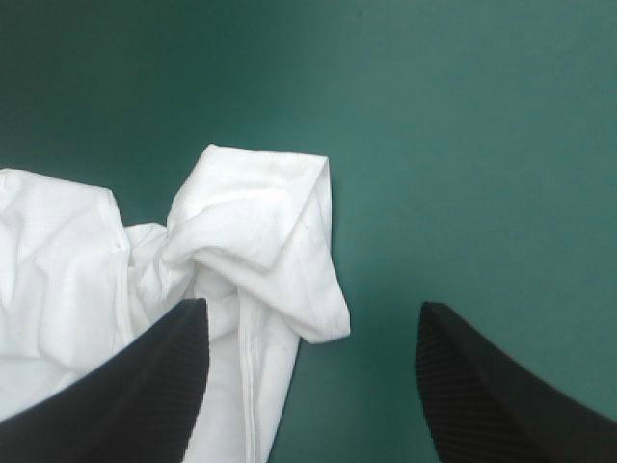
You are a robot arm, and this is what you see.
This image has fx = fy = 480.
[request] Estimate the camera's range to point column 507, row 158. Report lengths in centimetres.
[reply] 27.7 centimetres
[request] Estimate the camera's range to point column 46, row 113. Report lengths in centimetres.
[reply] 32.7 centimetres
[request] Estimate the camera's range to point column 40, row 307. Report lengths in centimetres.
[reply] 29.0 centimetres
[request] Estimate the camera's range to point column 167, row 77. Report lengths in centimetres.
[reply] 31.8 centimetres
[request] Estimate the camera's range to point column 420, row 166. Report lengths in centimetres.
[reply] 28.4 centimetres
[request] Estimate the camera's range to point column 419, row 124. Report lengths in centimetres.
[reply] 28.8 centimetres
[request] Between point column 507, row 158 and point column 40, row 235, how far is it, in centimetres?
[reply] 29.1 centimetres
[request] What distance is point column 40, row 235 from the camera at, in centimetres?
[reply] 30.6 centimetres
